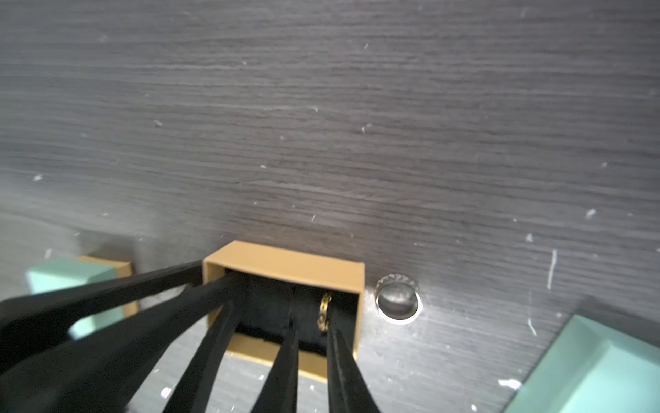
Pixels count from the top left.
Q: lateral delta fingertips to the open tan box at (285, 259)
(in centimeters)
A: left 1.8 cm
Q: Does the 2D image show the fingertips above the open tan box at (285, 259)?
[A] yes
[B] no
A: [B]
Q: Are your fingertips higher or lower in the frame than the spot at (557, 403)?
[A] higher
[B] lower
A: [A]
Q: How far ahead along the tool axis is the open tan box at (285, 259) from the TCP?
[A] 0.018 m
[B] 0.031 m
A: [B]
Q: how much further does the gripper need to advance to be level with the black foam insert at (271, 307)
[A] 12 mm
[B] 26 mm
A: [B]
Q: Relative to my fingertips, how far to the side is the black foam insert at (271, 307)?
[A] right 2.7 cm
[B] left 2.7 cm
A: [B]
